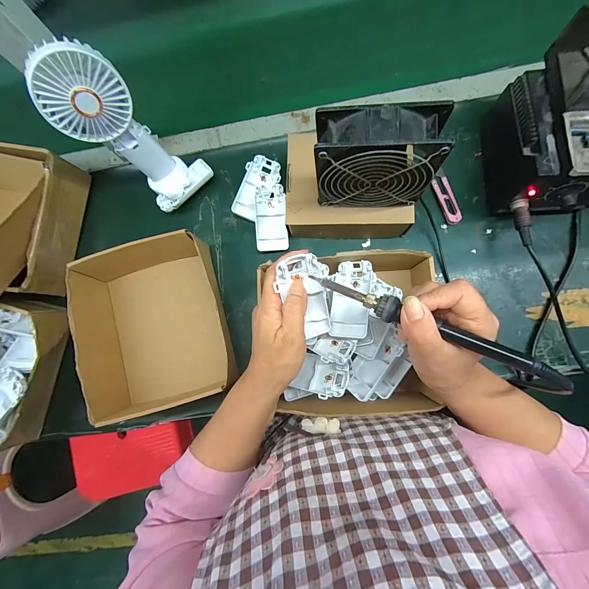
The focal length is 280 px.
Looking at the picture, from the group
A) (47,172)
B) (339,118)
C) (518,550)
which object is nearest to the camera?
(518,550)

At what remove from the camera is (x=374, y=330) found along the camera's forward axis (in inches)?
13.64

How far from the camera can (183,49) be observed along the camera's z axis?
18.87 inches

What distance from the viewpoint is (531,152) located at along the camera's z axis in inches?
12.53

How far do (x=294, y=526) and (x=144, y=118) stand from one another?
0.579 m

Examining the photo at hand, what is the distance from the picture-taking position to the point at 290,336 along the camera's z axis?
26.3cm

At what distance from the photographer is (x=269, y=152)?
43.6cm

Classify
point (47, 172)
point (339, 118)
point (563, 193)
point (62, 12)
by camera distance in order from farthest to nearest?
point (62, 12)
point (47, 172)
point (563, 193)
point (339, 118)

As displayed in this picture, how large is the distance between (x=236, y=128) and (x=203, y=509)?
1.655 feet

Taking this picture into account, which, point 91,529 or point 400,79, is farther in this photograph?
point 91,529

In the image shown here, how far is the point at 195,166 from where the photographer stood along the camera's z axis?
0.434 metres

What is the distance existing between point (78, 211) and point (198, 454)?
0.401m

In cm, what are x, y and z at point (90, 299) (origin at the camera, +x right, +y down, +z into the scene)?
(-28.4, 0.7, 38.9)

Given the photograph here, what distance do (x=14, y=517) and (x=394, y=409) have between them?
1.105 m

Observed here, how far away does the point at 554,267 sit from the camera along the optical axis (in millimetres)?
377

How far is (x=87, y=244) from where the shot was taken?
453mm

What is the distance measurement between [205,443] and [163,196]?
35.1 cm

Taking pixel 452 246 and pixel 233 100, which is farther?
pixel 233 100

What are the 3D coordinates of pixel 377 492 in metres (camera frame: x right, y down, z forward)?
(0.065, 0.156, 0.220)

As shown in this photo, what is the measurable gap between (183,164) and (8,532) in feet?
3.559

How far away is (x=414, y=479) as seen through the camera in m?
0.220

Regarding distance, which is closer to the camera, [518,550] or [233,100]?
[518,550]

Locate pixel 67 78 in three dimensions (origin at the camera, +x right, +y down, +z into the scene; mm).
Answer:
(-223, -211, 278)
